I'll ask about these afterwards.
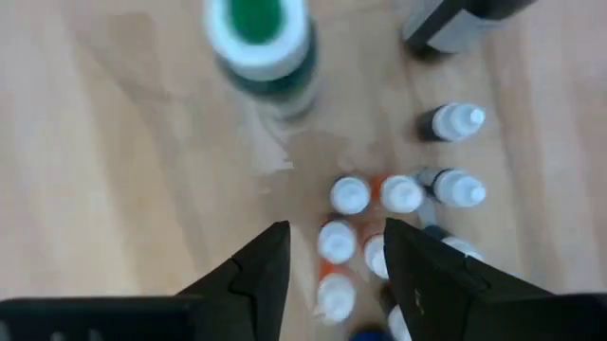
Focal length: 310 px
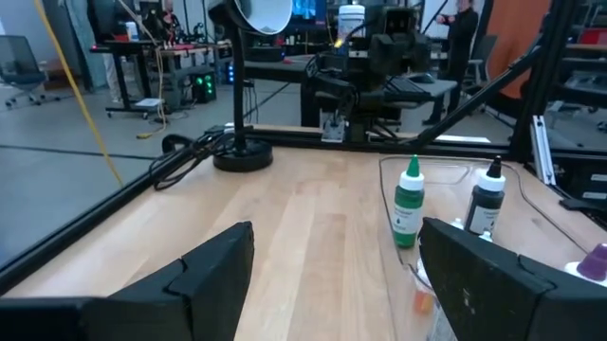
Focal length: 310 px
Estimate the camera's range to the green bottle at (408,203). Approximately 37.1 cm.
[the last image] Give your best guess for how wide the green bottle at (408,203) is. Approximately 3.3 cm.
